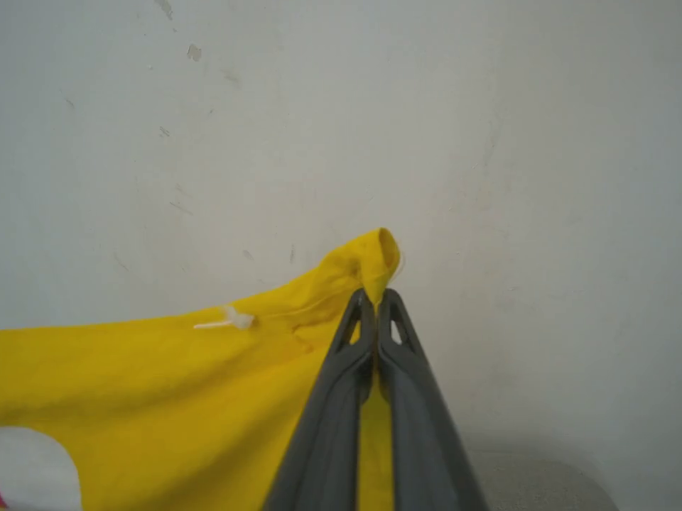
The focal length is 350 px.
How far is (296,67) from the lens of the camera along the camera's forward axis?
39.8 centimetres

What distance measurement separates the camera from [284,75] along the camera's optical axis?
404 mm

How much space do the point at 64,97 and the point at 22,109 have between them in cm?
7.3

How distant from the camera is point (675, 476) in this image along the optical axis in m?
0.539

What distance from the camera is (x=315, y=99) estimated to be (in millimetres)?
408

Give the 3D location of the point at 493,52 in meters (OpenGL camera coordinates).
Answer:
(0.160, 0.216, -0.351)

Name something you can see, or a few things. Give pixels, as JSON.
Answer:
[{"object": "small white tag", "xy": [242, 322]}]

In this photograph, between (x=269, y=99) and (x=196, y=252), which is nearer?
(x=269, y=99)

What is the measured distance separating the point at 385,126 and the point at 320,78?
0.090 m

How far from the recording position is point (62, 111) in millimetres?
478

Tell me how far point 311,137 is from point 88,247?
0.381 m

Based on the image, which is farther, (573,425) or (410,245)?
(573,425)

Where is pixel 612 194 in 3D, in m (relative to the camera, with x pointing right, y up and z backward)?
(0.317, 0.071, -0.375)

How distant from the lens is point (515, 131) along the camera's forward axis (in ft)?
1.221

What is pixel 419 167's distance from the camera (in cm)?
40.8

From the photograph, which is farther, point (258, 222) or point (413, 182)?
point (258, 222)

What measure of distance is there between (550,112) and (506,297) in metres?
0.235

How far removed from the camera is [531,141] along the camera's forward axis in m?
0.372
